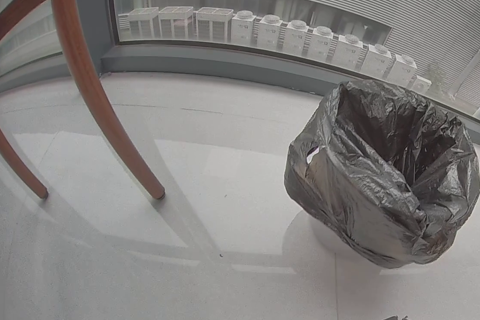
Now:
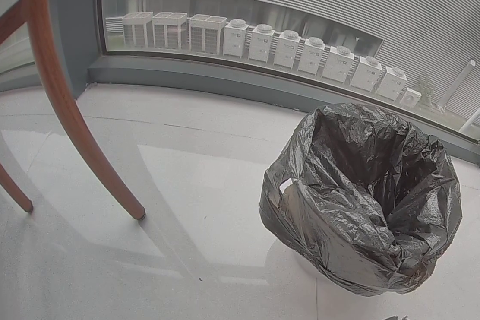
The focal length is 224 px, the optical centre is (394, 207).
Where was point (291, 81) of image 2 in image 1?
[304, 65]
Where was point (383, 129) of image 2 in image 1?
[403, 105]
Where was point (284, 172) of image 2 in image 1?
[313, 140]
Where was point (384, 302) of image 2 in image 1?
[401, 277]
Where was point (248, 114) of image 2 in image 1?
[263, 99]
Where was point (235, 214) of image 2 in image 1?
[254, 194]
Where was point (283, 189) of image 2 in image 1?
[310, 158]
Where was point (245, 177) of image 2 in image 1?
[263, 158]
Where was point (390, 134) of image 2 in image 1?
[409, 110]
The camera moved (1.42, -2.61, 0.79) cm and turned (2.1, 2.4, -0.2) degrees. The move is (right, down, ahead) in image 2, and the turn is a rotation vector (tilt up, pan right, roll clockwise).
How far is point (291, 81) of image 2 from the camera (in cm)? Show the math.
Same point in image 1: (304, 65)
Lens distortion: too large to triangulate
Depth: about 56.1 cm
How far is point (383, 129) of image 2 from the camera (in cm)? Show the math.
Same point in image 1: (403, 105)
Lens distortion: too large to triangulate
Depth: about 30.9 cm
